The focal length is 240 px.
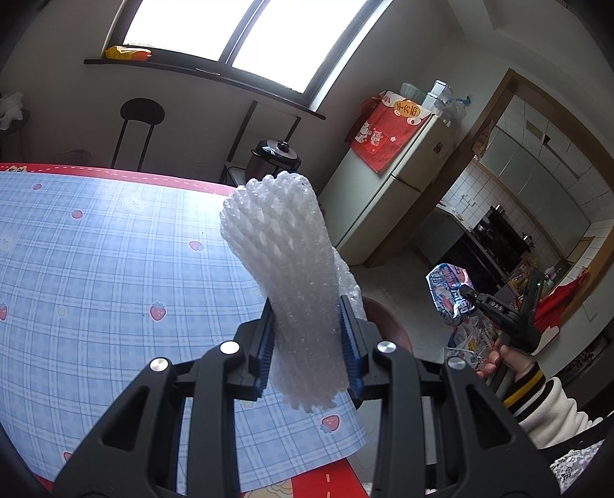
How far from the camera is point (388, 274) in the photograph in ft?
7.598

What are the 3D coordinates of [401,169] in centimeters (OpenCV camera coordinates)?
(59.8, -48.9, 135.8)

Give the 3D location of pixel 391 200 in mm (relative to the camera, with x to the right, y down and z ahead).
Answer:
(588, -321, 1561)

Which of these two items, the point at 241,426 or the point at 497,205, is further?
the point at 497,205

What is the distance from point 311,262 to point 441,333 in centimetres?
252.1

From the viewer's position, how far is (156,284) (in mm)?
314

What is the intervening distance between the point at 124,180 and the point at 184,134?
0.908 m

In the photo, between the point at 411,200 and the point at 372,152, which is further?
the point at 411,200

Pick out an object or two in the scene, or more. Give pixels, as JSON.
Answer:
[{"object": "white foam net", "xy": [284, 276]}]

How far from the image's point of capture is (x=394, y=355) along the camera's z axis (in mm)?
68

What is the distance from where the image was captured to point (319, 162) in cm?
182.2

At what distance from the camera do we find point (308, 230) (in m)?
0.107

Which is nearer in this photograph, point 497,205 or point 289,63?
point 289,63

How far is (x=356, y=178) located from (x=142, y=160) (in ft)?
4.478

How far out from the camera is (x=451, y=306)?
347 mm

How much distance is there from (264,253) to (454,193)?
156.97 inches

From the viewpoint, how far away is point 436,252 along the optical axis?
2981mm

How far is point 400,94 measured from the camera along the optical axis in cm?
137.7
